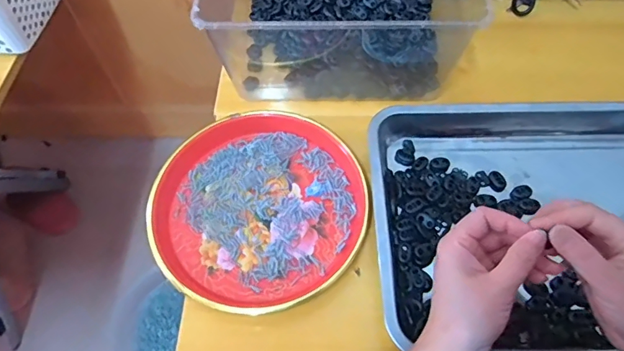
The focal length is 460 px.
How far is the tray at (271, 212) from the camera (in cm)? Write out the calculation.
Edge pixels: (146, 212), (369, 212)
Actual size: about 22.9 cm
Size in the image = 369 - 146 = 223 px
Depth = focal length * actual size / size in the image = 460 * 22.9 / 223 = 47.2 cm
